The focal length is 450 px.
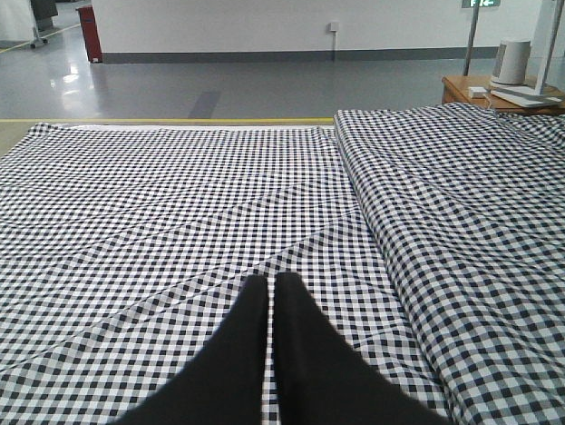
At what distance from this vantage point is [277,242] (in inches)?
36.43

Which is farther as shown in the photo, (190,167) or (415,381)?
(190,167)

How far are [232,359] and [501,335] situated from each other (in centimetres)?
59.8

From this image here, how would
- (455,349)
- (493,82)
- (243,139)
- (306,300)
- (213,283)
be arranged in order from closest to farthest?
(306,300) < (455,349) < (213,283) < (243,139) < (493,82)

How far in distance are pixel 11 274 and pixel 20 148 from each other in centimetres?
70.0

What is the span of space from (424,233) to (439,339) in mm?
227

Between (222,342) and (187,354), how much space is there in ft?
2.088

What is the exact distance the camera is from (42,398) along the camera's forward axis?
61.9 cm

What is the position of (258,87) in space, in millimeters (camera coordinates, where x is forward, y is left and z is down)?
(3898, 213, -1098)

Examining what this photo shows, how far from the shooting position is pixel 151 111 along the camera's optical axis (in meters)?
3.448

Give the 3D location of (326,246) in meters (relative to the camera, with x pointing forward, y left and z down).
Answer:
(0.912, -0.090, 0.069)

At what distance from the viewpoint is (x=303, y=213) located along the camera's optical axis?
1019mm

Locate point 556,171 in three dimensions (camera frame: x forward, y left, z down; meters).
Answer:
(0.986, -0.592, -0.090)

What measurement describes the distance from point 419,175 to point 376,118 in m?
0.401

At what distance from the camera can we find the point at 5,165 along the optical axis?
1.292m

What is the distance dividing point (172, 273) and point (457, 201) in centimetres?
56.6

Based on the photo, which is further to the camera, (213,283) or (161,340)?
(213,283)

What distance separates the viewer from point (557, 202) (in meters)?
0.865

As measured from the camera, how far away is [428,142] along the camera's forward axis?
1175mm

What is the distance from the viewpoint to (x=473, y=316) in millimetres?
618

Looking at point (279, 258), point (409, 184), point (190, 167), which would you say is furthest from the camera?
point (190, 167)

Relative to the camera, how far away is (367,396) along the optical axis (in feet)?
0.219

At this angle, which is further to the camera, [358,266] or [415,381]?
[358,266]
